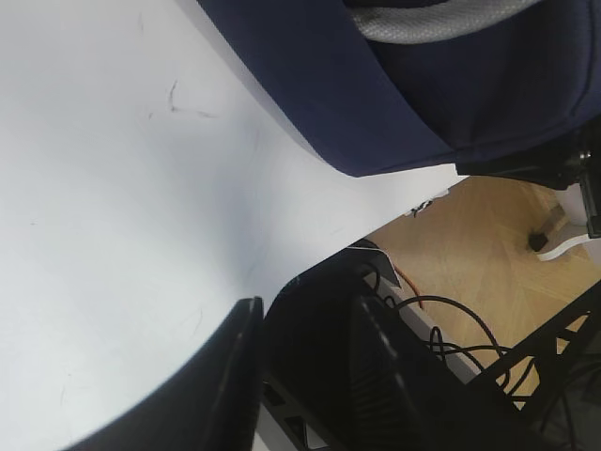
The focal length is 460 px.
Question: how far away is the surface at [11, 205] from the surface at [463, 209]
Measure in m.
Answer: 1.098m.

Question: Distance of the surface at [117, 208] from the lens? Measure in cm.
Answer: 30.9cm.

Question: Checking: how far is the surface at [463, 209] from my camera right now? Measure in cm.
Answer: 120.6cm.

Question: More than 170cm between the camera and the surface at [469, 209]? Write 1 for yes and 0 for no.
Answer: 0

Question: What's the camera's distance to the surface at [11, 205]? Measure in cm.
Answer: 28.8cm.

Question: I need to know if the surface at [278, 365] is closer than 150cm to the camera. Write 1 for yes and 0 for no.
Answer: 1

